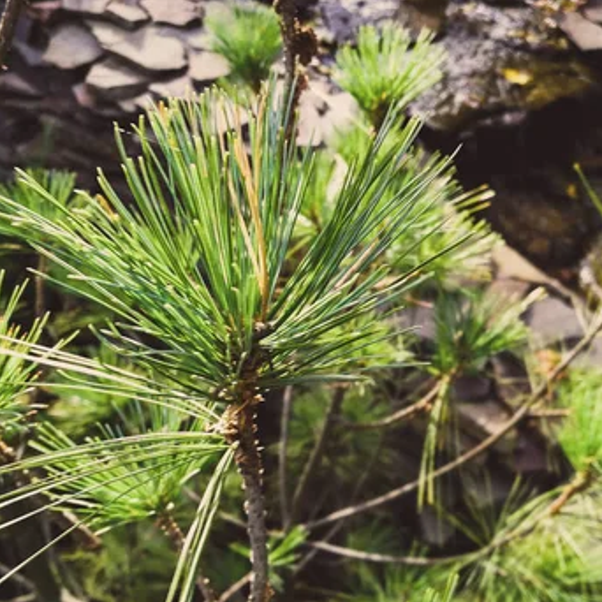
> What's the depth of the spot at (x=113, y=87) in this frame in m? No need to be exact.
1.2
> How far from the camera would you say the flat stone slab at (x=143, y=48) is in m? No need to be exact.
1.3
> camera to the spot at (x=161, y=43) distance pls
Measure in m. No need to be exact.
1.3
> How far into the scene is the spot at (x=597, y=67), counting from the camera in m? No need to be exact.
1.4
